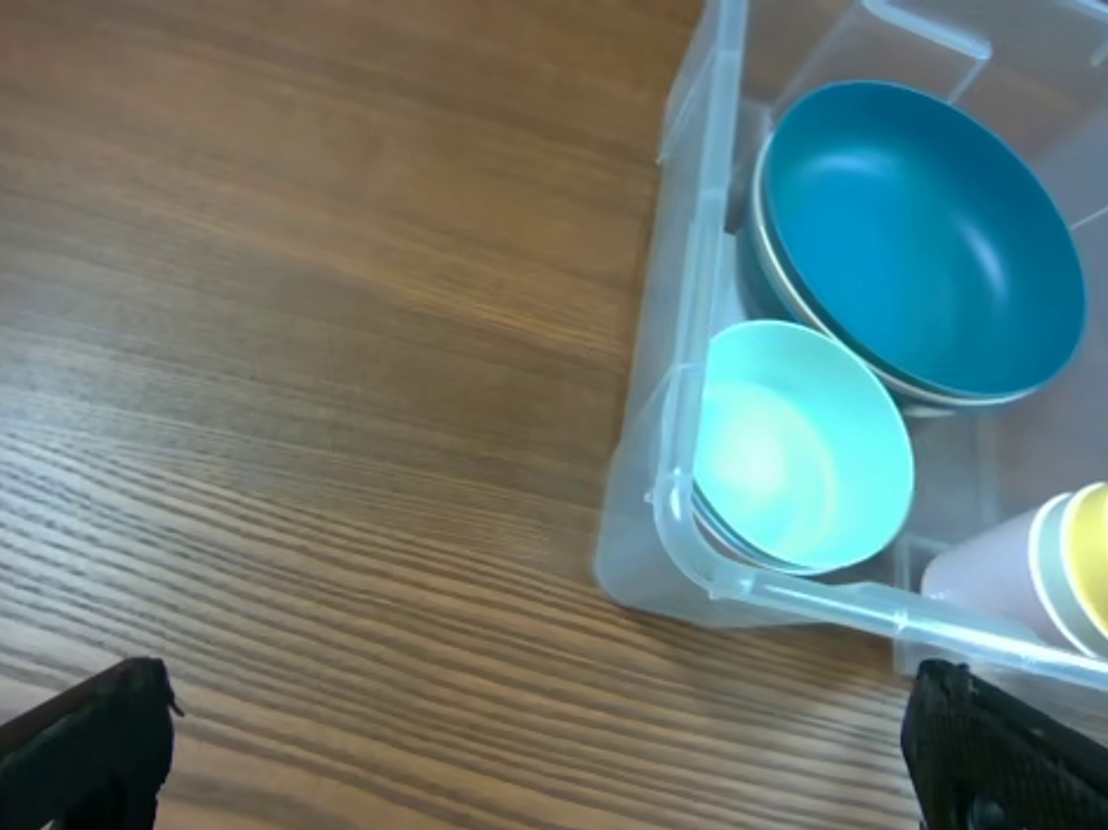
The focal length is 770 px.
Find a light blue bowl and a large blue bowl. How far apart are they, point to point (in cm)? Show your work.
Light blue bowl: at (802, 456), depth ≈ 39.4 cm
Large blue bowl: at (915, 227), depth ≈ 46.5 cm
Offset in the image plane ≈ 16.6 cm
Depth offset = 46.5 - 39.4 = 7.1 cm
Straight-line distance = √(offset in the image plane² + depth offset²) = √(16.6² + 7.1²) = 18.1 cm
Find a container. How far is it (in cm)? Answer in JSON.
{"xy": [1064, 71], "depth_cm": 45.0}
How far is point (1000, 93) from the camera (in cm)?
46.5
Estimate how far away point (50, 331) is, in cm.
34.6
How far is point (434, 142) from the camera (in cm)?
44.0
